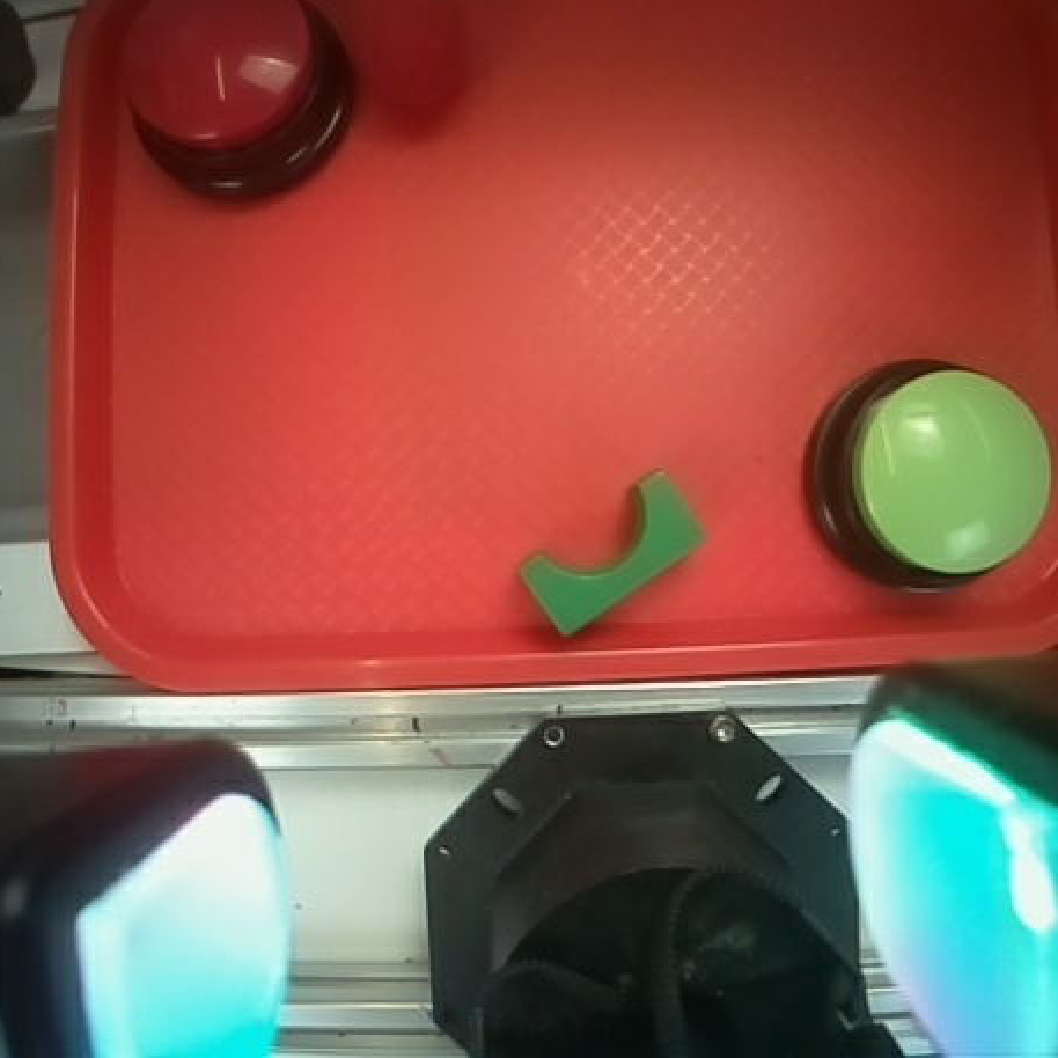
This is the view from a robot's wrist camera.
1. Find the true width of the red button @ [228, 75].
8.5 cm
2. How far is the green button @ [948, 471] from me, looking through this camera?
26.2 cm
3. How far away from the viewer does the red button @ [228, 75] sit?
26.1 cm
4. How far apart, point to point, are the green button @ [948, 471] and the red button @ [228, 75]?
29.0 cm
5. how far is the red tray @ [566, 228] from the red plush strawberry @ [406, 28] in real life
9.1 cm
